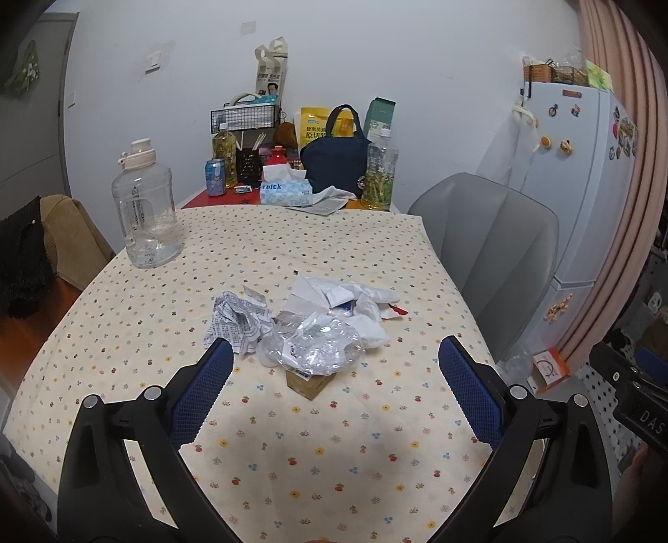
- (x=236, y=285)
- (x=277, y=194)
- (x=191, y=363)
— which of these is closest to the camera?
(x=191, y=363)

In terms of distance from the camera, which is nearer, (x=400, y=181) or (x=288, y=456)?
(x=288, y=456)

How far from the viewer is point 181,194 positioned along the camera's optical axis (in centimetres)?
104.9

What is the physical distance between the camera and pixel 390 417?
220 mm

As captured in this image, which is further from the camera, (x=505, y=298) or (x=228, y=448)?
(x=505, y=298)

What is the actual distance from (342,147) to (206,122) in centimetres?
66.7

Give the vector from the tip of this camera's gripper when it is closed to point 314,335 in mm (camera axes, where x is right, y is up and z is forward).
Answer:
(-19, -31, 113)

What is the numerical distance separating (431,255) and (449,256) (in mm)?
248

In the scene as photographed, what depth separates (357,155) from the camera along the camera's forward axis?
0.706m

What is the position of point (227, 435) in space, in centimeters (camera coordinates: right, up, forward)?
(-9.8, -15.5, 18.5)

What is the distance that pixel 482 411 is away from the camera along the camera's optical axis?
6.5 centimetres

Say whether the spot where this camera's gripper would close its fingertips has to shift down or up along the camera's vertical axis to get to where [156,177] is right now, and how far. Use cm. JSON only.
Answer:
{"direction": "up", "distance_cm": 18.6}

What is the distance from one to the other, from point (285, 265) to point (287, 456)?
30.6 centimetres

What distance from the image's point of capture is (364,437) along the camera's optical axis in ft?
0.654

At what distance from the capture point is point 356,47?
76.2cm

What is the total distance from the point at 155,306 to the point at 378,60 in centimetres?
112.8

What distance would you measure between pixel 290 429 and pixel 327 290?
0.552 ft

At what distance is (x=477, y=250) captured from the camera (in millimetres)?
660

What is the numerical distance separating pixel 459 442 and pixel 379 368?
4.98 inches

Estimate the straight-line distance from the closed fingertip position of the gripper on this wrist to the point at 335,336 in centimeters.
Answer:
11.9

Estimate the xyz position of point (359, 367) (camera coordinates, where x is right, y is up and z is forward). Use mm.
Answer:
(29, -112, 272)

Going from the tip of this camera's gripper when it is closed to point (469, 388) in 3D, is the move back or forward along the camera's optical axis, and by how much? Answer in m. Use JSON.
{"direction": "back", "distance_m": 0.053}

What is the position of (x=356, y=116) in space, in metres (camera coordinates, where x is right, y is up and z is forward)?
(0.076, 0.505, 0.753)

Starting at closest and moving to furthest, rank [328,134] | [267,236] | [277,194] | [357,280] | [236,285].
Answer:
[236,285]
[357,280]
[267,236]
[277,194]
[328,134]

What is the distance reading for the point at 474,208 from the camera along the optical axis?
662 millimetres

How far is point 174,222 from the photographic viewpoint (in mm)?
414

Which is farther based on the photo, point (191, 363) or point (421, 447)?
point (191, 363)
